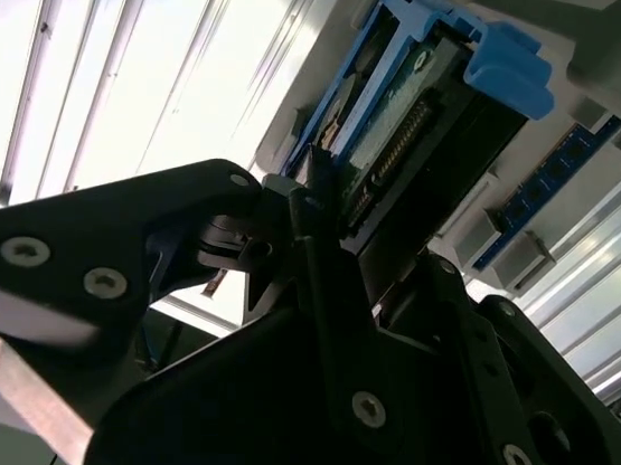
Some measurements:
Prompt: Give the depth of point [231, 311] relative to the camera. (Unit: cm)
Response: The camera is 36.7 centimetres from point [231, 311].

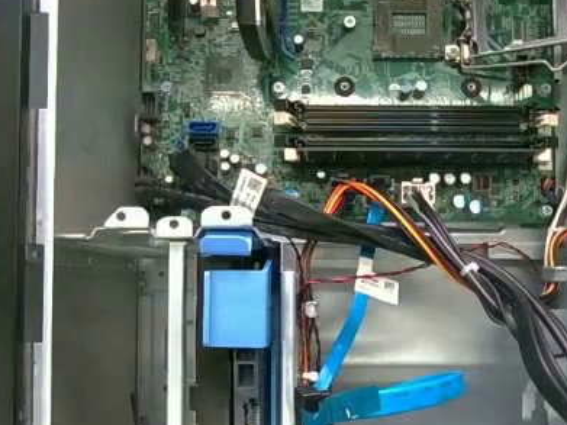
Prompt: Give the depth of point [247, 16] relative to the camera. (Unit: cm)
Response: The camera is 28.4 centimetres from point [247, 16].

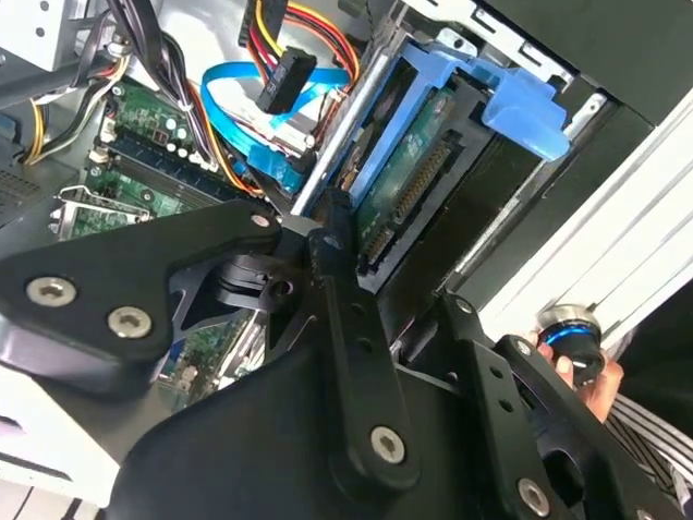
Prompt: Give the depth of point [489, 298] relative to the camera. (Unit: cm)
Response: The camera is 21.2 centimetres from point [489, 298].

